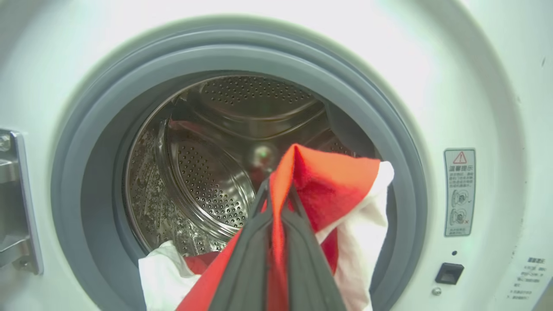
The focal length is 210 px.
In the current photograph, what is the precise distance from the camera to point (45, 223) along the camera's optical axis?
176mm

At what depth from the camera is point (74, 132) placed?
155 mm

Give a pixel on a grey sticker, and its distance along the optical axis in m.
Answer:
(459, 191), 0.155 m

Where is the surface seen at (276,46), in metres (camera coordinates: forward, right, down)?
(0.136, 0.001, -0.067)

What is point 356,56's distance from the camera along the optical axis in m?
0.132

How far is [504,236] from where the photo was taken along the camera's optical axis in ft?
0.514

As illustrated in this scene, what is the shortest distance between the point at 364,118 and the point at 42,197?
26.2cm

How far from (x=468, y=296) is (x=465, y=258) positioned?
41 millimetres

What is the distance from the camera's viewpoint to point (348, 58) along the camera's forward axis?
133 mm

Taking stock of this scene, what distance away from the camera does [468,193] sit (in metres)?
0.155

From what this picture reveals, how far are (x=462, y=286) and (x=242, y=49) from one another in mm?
264

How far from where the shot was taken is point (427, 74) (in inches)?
5.22

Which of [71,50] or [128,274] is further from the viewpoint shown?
[128,274]

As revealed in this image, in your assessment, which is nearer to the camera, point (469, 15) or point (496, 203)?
point (469, 15)

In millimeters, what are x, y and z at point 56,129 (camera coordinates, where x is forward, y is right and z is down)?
(152, -163, -16)

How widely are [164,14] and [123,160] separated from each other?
16.9 cm

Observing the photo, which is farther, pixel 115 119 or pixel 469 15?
pixel 115 119

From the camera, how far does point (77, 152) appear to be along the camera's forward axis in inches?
6.53

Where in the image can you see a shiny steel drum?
(207, 182)
